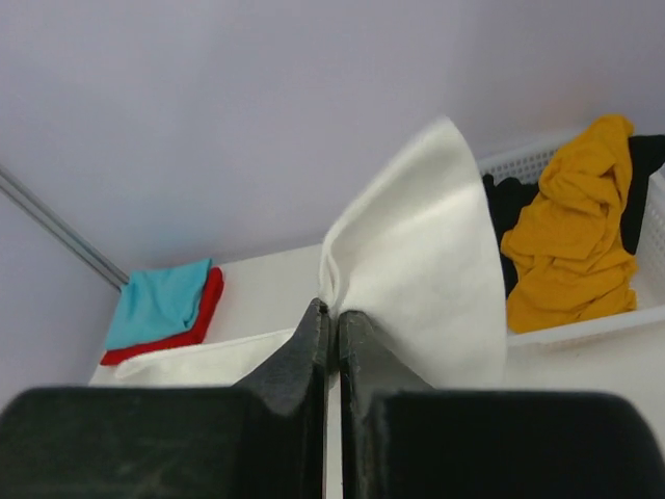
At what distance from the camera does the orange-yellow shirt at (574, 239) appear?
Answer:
61.3 cm
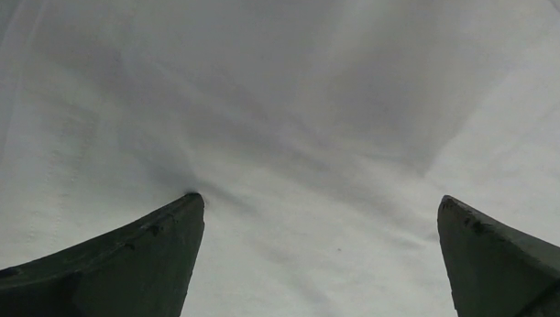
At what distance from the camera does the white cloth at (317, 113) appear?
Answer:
14.7 cm
